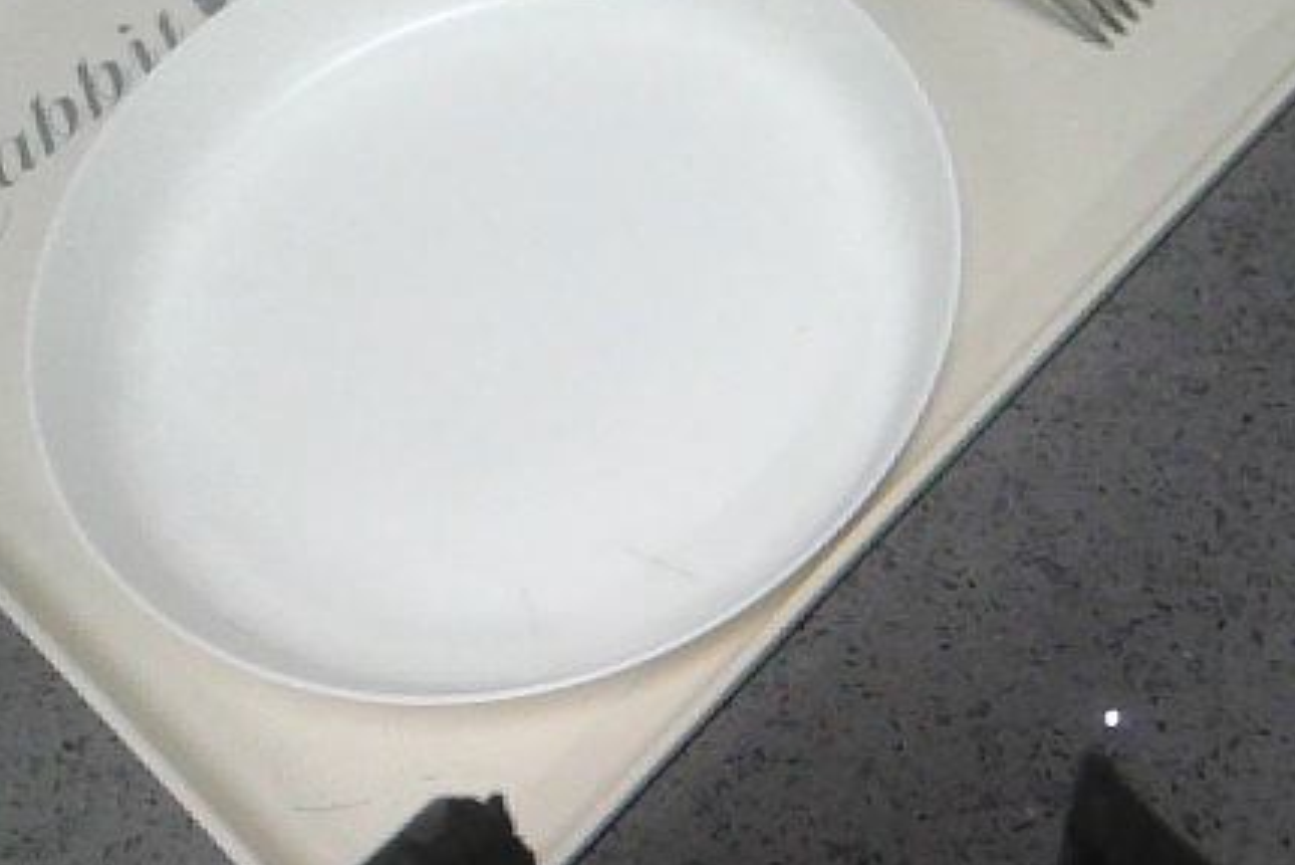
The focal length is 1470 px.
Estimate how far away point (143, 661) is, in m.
0.28
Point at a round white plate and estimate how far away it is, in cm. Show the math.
Position in the image: (498, 296)
Opposite edges: (34, 307), (953, 307)
Apparent size = 953 - 34 = 919 px
True size: about 18.1 cm
Distance from the camera = focal length * true size / apparent size = 1470 * 18.1 / 919 = 29.0 cm
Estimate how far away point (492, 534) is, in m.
0.28
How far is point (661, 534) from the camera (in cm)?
28.2
